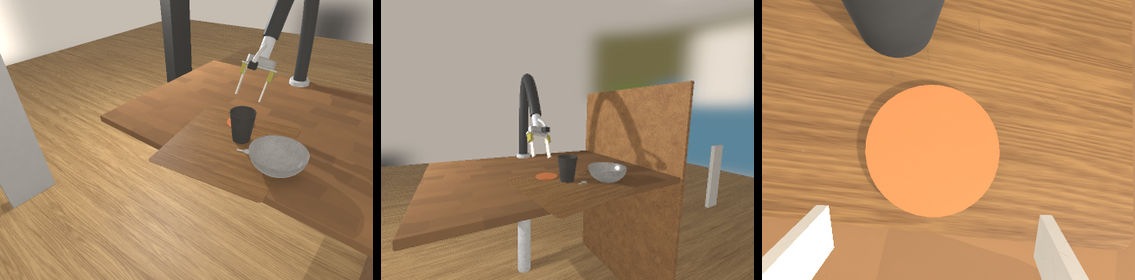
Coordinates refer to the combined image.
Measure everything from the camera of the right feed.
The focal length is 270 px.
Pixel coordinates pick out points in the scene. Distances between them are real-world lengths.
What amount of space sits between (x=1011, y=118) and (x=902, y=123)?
0.090m

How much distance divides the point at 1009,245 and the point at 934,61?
0.159 m

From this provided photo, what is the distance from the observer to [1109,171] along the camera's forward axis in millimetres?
225

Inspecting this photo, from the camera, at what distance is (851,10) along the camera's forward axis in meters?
0.168

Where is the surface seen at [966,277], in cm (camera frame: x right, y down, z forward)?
(1.3, 10.2, 19.3)

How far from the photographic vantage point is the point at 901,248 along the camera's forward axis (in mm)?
191

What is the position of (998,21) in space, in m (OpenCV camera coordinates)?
(0.045, -0.105, 0.239)

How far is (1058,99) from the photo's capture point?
0.761ft

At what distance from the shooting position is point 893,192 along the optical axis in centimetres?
19.3

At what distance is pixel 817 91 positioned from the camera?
0.204 metres

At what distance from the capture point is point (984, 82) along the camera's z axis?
225 millimetres

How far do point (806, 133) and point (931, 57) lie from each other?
0.365 feet

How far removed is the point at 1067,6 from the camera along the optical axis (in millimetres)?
253

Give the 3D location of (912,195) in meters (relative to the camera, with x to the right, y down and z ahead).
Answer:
(-0.026, 0.041, 0.195)

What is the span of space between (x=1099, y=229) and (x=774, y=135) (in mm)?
262

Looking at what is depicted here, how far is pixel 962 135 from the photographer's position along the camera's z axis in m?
0.209
